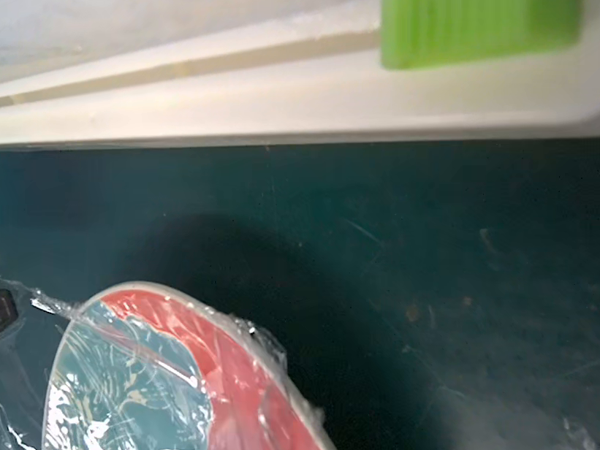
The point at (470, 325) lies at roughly 5.7 inches from the camera.
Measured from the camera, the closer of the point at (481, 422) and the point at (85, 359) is the point at (481, 422).
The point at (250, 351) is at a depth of 6.2 inches.
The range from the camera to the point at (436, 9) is 2.5 inches.
